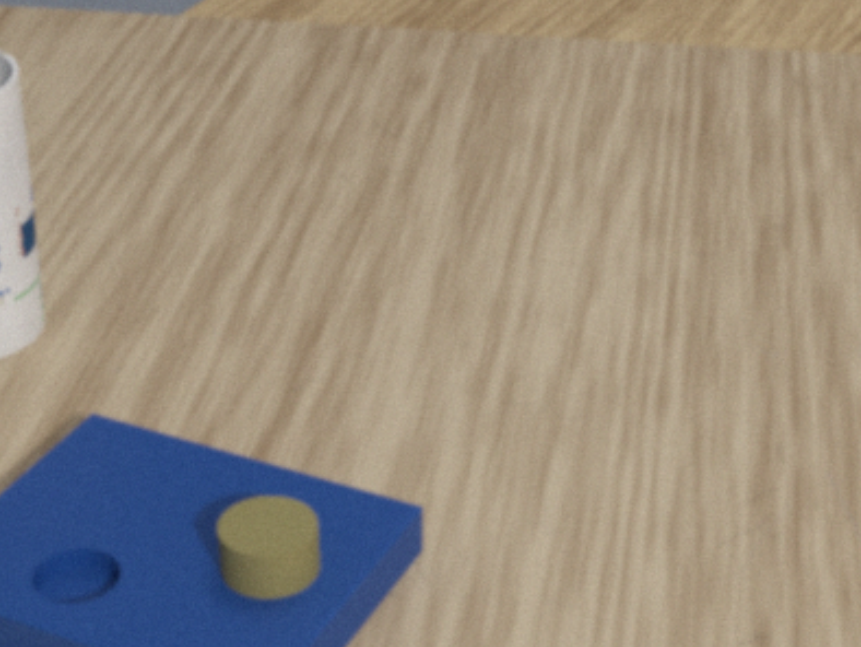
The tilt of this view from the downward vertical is 59 degrees.
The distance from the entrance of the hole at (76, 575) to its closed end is 0.2 in.
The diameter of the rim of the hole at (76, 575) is 0.7 in.
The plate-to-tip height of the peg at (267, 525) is 0.4 in.
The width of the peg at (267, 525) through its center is 0.8 in.
